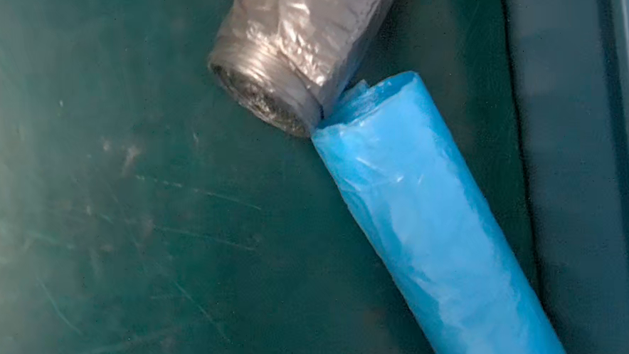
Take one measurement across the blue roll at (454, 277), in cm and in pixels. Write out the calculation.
True size ≈ 4.2 cm
Edge pixels: (407, 303), (509, 247)
Size in the image = √((509 - 407)² + (303 - 247)²) = 116 px
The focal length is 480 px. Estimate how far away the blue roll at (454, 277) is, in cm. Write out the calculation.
Depth = focal length · true size / size in the image = 480 · 4.2 / 116 = 17.4 cm
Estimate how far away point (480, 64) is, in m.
0.219
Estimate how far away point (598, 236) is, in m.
0.187
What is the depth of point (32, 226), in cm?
16.3
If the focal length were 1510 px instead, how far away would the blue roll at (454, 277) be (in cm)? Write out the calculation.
Depth = focal length · true size / size in the image = 1510 · 4.2 / 116 = 54.7 cm
